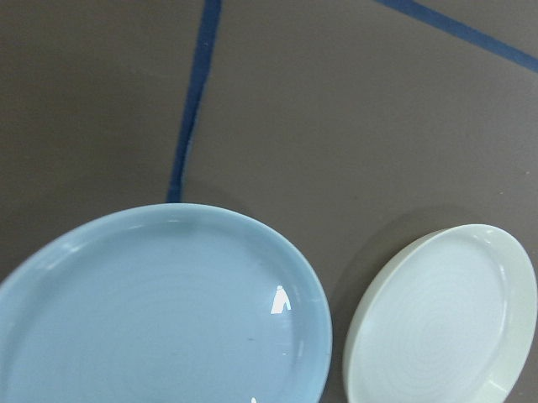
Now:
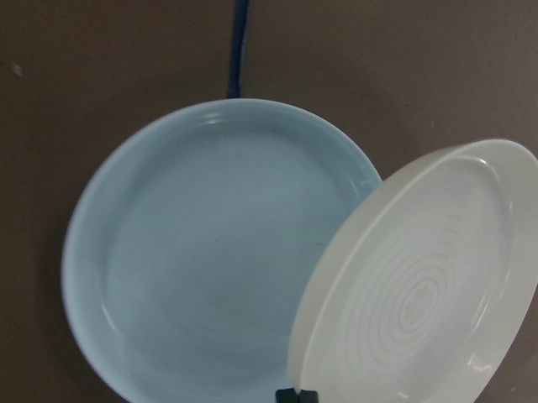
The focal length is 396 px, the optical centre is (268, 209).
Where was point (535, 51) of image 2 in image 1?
[483, 146]
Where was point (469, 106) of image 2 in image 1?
[418, 198]
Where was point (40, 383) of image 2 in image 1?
out of view
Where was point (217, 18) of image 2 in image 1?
[162, 119]
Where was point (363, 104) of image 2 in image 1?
[311, 199]
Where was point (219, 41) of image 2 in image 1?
[164, 141]
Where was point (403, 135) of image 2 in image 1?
[352, 228]
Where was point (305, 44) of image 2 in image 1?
[252, 143]
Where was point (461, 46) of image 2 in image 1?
[410, 143]
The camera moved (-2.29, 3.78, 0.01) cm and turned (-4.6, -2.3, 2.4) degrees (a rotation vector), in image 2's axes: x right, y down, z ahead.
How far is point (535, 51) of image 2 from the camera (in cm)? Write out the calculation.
Match in image 1: (483, 146)
Lens distortion: small
Without the rotation = (483, 146) rotated by (4.6, 2.3, -2.4) degrees = (504, 101)
Disparity in y = 101 - 51 = 50 px
Pixels from centre = 101 - 209 = -108 px
Depth = (focal length * move down - pixels from centre * move ahead) / disparity = (396 * 3.78 - (-108) * 0.01) / 50 = (1496.88 - (-1.08)) / 50 = 1497.96 / 50 = 30.0 cm
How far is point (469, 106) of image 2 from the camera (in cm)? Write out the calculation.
Match in image 1: (418, 198)
Lens distortion: small
Without the rotation = (418, 198) rotated by (4.6, 2.3, -2.4) degrees = (436, 159)
Disparity in y = 159 - 106 = 53 px
Pixels from centre = 159 - 209 = -50 px
Depth = (focal length * move down - pixels from centre * move ahead) / disparity = (396 * 3.78 - (-50) * 0.01) / 53 = (1496.88 - (-0.5)) / 53 = 1497.38 / 53 = 28.3 cm
